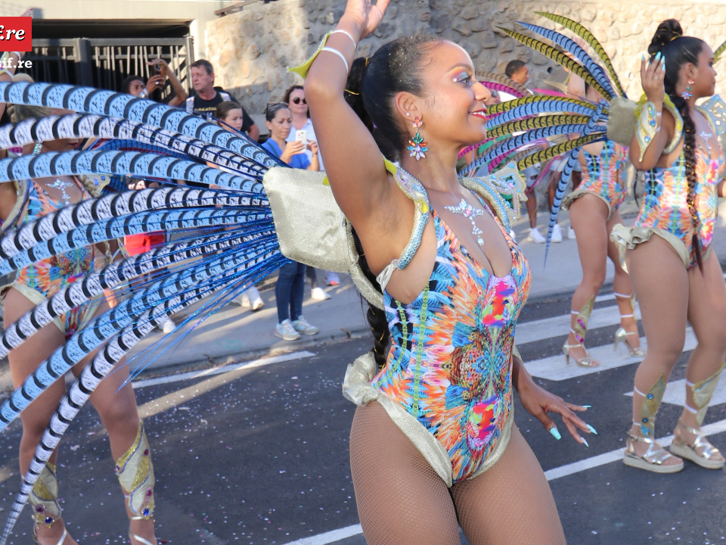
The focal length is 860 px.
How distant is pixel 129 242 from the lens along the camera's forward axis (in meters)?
5.48

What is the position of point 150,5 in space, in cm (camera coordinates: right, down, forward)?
(-273, -342, 1113)

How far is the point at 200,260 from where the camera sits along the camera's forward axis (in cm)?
258

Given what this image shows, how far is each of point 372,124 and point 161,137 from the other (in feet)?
1.83

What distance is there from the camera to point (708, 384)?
433 centimetres

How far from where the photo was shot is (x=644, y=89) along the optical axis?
391cm

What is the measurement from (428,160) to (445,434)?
70cm

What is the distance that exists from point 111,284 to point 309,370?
435 centimetres

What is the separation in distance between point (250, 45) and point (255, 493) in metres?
8.12

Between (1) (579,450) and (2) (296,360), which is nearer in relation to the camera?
(1) (579,450)

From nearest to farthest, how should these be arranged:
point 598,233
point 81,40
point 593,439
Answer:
1. point 593,439
2. point 598,233
3. point 81,40

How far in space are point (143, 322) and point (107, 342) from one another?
0.18 metres

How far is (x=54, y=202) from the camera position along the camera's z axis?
12.0 feet

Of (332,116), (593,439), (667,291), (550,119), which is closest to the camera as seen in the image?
(332,116)

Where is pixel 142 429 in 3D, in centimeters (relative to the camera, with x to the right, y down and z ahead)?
(-91, 65, 359)

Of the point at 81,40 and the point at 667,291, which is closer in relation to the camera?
the point at 667,291

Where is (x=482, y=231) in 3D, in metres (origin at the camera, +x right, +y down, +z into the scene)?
(0.31, -0.11, 2.22)

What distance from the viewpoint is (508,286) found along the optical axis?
2153 millimetres

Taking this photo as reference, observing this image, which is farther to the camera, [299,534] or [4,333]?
[299,534]

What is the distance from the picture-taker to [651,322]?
166 inches

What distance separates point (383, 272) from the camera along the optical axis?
2078 mm

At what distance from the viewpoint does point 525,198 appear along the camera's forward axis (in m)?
2.62

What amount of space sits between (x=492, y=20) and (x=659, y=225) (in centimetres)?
880
